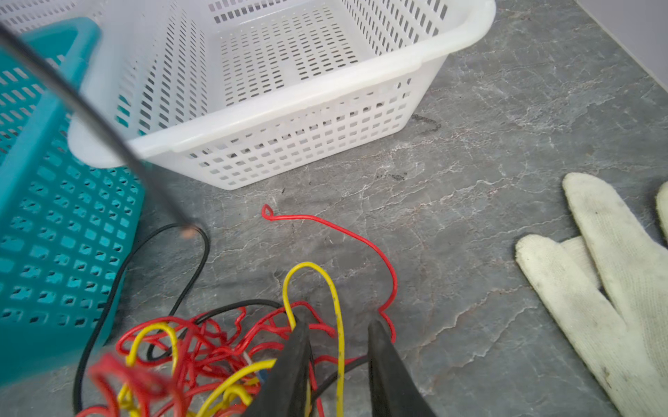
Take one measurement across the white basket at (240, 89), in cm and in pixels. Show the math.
Real span ~ 23.0 cm
Edge pixels: (85, 94), (423, 94)
Span in pixels = 423 - 85 = 338 px
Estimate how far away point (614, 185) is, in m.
0.187
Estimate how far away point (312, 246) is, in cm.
19.7
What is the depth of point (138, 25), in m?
0.213
